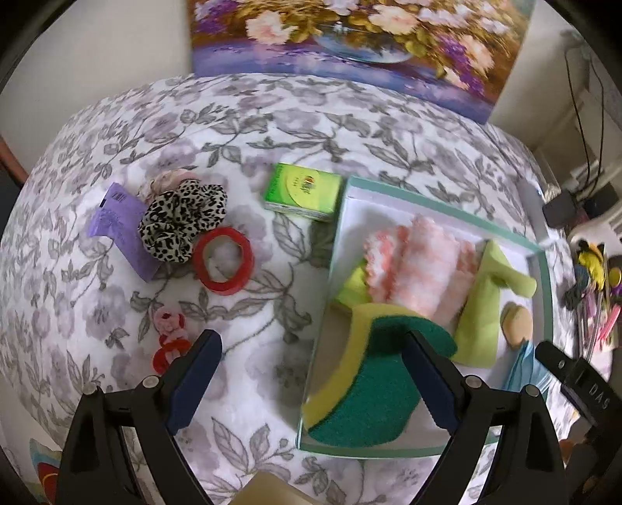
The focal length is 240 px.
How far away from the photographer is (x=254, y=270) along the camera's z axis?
0.665ft

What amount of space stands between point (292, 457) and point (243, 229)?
208 mm

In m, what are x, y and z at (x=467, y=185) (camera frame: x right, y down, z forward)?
(0.213, -0.111, 0.260)

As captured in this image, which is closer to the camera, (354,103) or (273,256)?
(273,256)

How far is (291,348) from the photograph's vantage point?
0.603 feet

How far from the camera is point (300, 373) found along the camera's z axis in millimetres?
178

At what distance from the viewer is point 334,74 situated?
317mm

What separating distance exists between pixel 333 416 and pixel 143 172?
1.058ft

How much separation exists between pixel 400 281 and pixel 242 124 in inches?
10.05

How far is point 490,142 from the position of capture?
31.1cm

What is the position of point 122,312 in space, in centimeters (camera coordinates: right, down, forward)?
(-18.4, 4.4, 17.8)

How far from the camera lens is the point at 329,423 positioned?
11.8cm

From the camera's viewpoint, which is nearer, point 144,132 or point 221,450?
point 221,450

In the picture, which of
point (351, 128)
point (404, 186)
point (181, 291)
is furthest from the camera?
point (351, 128)

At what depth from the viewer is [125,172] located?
220 millimetres

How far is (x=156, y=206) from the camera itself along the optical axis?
167 millimetres

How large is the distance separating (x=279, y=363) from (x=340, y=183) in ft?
0.546

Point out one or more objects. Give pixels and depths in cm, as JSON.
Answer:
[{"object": "green-and-yellow scouring sponge", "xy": [366, 392], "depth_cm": 11.6}]
